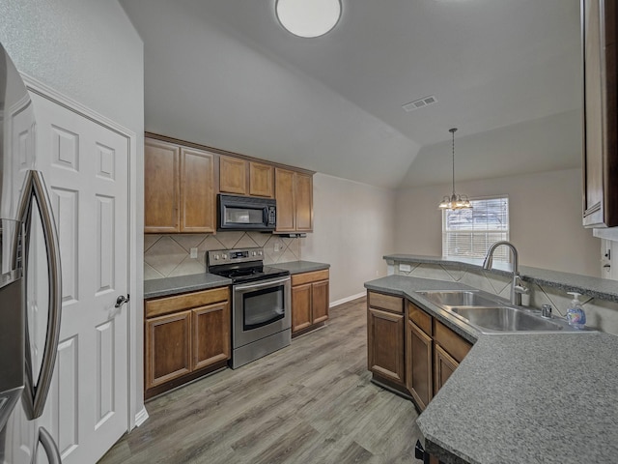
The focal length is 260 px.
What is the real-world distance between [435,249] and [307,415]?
511 cm

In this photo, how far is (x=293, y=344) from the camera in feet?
10.9

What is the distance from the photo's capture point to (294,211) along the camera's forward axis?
3898 mm

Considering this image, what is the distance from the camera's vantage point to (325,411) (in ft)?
6.89

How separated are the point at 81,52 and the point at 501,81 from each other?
12.5 ft

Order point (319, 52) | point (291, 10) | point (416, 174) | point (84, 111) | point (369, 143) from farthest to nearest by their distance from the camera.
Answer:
point (416, 174), point (369, 143), point (319, 52), point (291, 10), point (84, 111)

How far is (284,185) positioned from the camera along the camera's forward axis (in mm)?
3752

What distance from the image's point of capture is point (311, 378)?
2568 millimetres

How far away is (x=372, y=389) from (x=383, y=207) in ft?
15.4

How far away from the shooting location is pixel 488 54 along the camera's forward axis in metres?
2.44

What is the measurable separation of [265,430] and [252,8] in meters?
3.09

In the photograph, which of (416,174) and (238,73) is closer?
(238,73)

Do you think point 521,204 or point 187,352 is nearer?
point 187,352

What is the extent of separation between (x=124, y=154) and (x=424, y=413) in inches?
85.3

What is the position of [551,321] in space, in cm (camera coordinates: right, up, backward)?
(137, -50, -147)

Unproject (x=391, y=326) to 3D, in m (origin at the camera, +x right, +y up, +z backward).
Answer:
(0.72, -0.82, -2.27)

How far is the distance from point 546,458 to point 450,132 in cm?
479

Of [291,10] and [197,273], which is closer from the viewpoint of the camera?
[291,10]

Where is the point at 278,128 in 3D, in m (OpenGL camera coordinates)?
(-0.39, 1.34, -3.37)

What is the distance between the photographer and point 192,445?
176 centimetres

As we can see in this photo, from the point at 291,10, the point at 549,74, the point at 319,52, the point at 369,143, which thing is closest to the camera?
the point at 291,10

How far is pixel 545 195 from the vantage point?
4766 mm

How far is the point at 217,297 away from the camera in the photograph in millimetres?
2646
